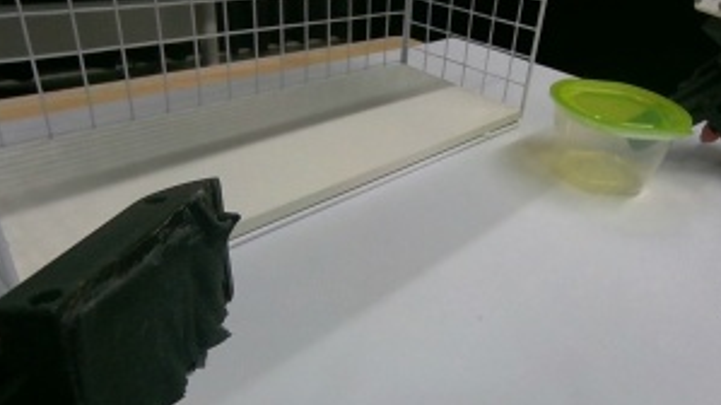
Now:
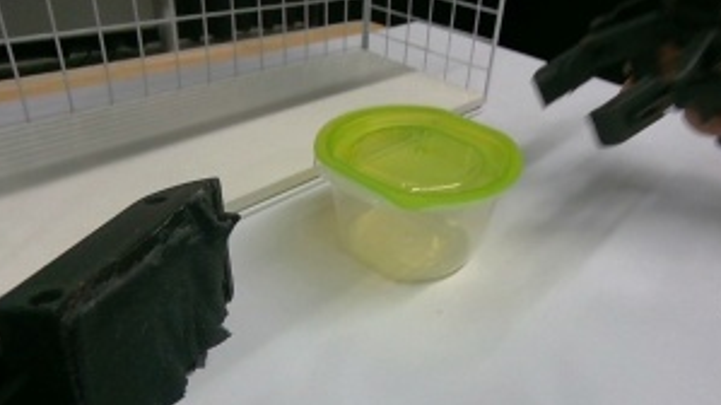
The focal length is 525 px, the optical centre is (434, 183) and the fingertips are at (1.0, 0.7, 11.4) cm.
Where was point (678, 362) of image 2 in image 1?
[708, 371]
